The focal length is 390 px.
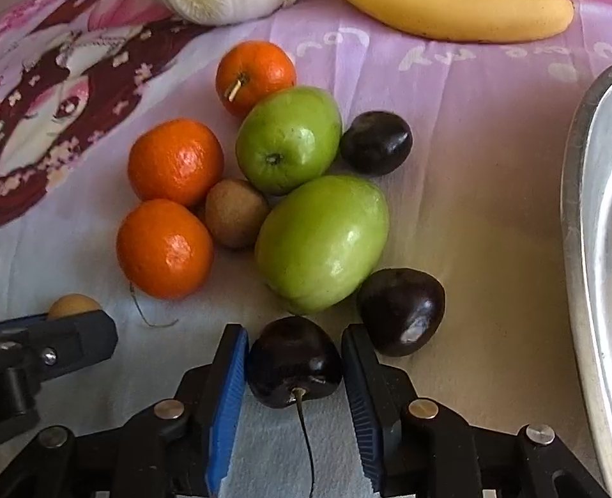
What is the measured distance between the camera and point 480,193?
0.467 feet

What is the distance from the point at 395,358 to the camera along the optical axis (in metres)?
0.12

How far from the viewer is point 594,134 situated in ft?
0.38

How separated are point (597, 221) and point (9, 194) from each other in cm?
30.8

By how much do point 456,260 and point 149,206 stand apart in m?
0.11

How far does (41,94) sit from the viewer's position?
0.23m

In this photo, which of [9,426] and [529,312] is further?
[529,312]

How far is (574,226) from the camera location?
0.10 meters

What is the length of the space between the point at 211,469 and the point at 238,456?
0.167 ft

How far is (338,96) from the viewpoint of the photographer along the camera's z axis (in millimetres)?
175

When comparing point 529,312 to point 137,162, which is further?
point 137,162

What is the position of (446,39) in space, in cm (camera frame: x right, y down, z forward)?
(7.9, -11.5, 18.6)

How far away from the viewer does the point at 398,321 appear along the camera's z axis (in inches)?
4.54

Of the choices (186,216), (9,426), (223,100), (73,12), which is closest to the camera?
(9,426)

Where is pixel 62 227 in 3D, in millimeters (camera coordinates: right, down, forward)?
(-123, -10, 172)

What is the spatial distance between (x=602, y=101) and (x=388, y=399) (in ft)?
0.45

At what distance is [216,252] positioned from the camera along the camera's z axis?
15.0cm

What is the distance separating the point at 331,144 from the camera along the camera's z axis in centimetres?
14.0

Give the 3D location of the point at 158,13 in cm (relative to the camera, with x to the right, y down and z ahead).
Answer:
(-11.8, -18.8, 25.9)

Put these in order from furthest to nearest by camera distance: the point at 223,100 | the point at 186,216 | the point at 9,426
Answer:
the point at 223,100 → the point at 186,216 → the point at 9,426

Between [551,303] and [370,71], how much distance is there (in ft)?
0.44

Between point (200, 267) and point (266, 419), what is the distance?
0.06 metres

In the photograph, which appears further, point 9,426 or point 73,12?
point 73,12
